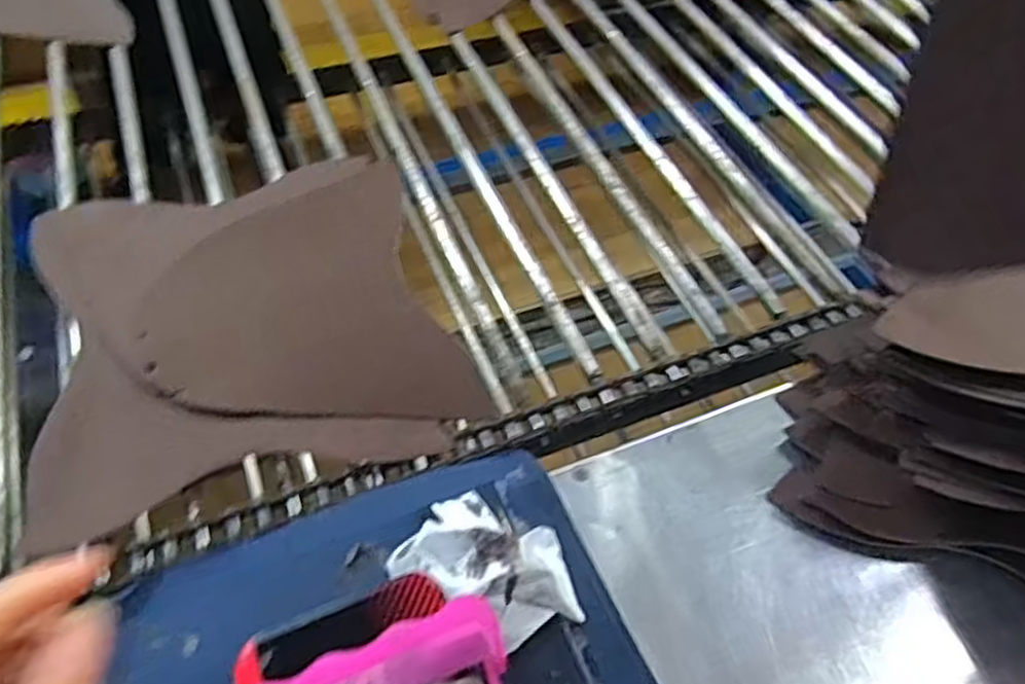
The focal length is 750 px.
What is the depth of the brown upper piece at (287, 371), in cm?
55.9
